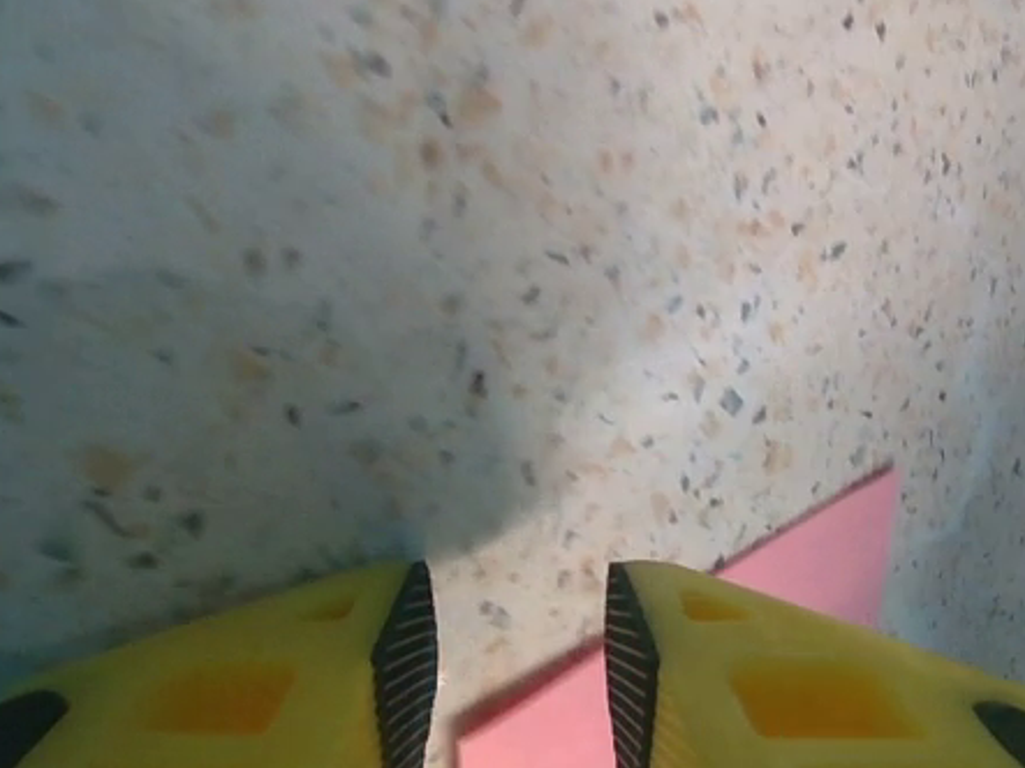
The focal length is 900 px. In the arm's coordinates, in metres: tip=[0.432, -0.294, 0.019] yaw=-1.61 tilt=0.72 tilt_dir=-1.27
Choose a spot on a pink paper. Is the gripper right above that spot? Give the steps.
Pink paper: pixel (535, 764)
Spot straight below the gripper: (471, 571)
Error right in the image ≈ 0.009 m
Error up in the image ≈ -0.033 m
Image right, in the arm's axes = (cos(yaw), sin(yaw)) = (cos(-1.61), sin(-1.61)) = (-0.039, -0.999)
Image up, in the arm's axes = (-sin(yaw), cos(yaw)) = (0.999, -0.039)
Move = error right · image right + error up · image up = 0.009 · (-0.039, -0.999) + (-0.033) · (0.999, -0.039) = (-0.033, -0.008) m
New position = tip + move = (0.432, -0.294) + (-0.033, -0.008) = (0.399, -0.302) m
Distance to move = √((-0.033)² + (-0.008)²) = 0.034 m
Lined up (within 0.02 m)? 0.034 ≥ 0.02, so no
